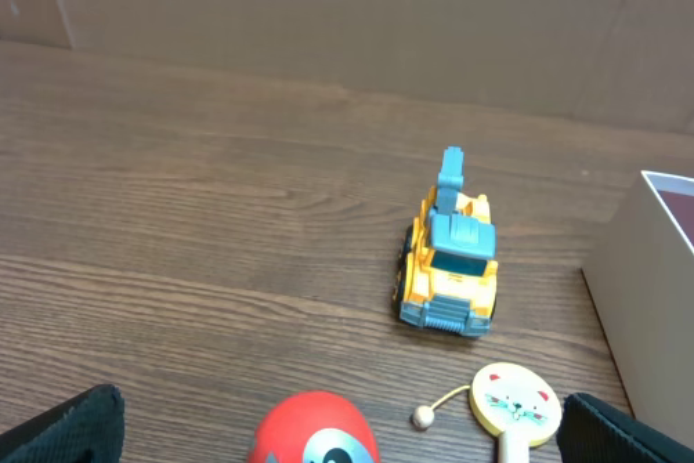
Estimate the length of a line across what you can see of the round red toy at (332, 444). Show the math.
True span ≈ 5.0 cm
Edges: (255, 444), (375, 444)
Span in pixels = 375 - 255 = 120 px
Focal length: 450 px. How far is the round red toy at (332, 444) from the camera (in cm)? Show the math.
Depth = focal length × true span / span in pixels = 450 × 5.0 / 120 = 18.8 cm
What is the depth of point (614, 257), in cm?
31.4
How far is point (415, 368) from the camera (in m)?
0.276
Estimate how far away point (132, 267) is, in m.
0.315
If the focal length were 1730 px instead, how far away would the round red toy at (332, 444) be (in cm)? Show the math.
Depth = focal length × true span / span in pixels = 1730 × 5.0 / 120 = 72.1 cm
